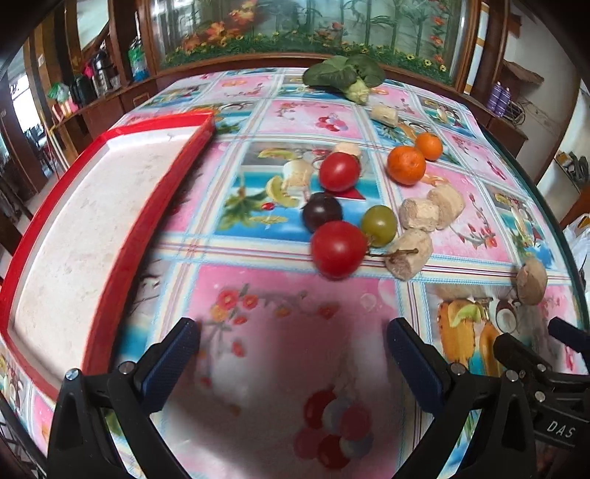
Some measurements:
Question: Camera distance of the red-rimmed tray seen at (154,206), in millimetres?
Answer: 129 millimetres

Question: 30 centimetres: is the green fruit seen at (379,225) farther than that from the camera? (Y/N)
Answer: N

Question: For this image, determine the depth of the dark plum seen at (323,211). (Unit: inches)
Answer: 5.1 inches

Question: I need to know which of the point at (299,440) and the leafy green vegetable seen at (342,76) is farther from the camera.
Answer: The leafy green vegetable seen at (342,76)

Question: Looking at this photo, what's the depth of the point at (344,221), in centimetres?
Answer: 12.0 centimetres

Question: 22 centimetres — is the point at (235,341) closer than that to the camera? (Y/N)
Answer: Y

